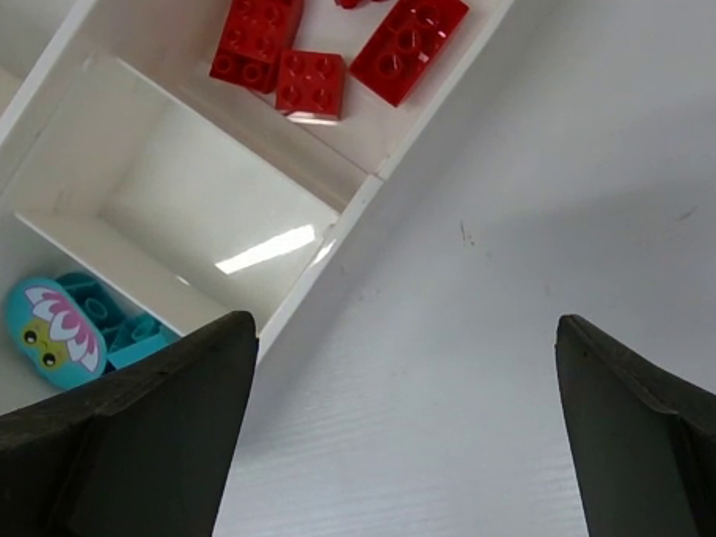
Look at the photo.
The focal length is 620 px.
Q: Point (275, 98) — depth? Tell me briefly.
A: Roughly 13.2 inches from the viewpoint.
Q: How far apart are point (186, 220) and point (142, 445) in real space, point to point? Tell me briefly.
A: 10.5 inches
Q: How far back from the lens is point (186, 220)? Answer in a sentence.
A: It's roughly 13.8 inches from the lens.
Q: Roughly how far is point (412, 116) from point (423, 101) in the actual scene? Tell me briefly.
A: Just about 0.4 inches.
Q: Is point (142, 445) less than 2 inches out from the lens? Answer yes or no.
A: no
